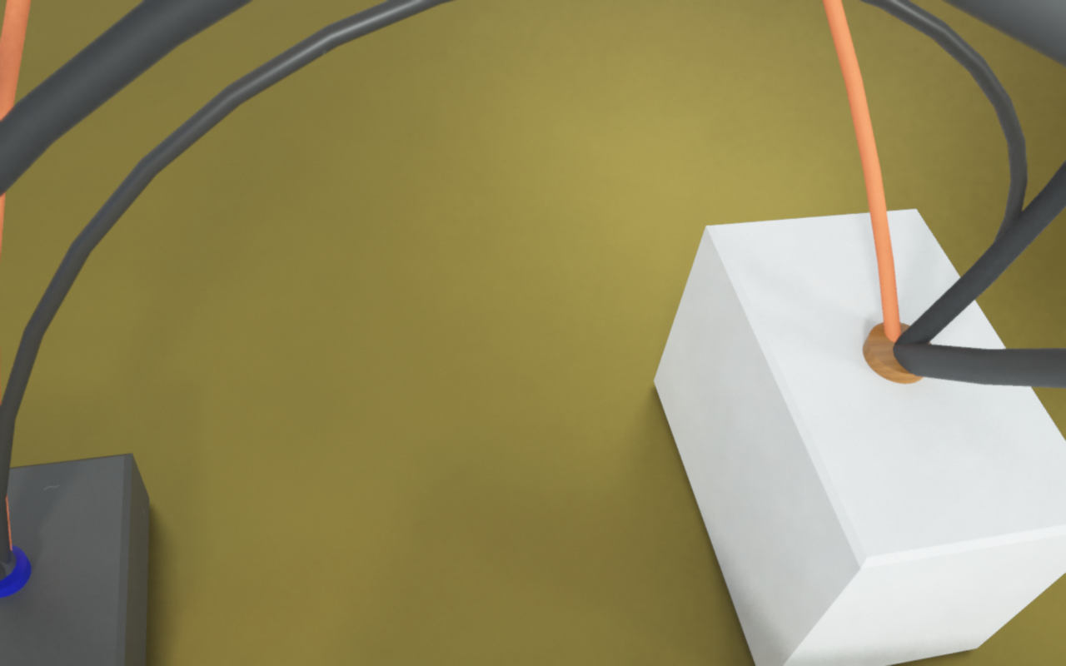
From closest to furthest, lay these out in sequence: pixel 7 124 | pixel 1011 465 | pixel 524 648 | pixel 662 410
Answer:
1. pixel 7 124
2. pixel 1011 465
3. pixel 524 648
4. pixel 662 410

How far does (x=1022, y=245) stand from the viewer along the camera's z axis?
0.268 meters

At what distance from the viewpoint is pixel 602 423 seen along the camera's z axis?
391 millimetres

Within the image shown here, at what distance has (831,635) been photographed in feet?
0.978

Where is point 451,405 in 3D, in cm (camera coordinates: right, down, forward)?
(-3.2, 2.8, 38.8)

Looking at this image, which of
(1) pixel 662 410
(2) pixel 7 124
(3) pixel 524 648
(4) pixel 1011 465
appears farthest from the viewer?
(1) pixel 662 410

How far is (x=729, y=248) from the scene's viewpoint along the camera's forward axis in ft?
1.075

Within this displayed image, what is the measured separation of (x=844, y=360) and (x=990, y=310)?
0.627ft

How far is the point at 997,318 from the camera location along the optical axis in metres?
0.451

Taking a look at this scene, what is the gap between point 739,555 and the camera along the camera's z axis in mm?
336

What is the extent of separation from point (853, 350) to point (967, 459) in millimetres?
46

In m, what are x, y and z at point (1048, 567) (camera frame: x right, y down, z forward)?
(0.152, 0.069, 0.292)

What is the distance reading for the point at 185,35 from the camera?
0.138 meters

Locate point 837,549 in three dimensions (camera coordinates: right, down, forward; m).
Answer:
(0.083, 0.059, 0.270)

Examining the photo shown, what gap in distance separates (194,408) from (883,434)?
0.807 feet

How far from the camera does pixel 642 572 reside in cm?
35.2

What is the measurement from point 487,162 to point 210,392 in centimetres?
17.8

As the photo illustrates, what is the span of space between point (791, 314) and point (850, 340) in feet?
0.064

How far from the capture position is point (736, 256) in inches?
12.81

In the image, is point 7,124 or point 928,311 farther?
point 928,311

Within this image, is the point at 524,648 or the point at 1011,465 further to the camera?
the point at 524,648

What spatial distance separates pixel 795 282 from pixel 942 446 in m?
0.069
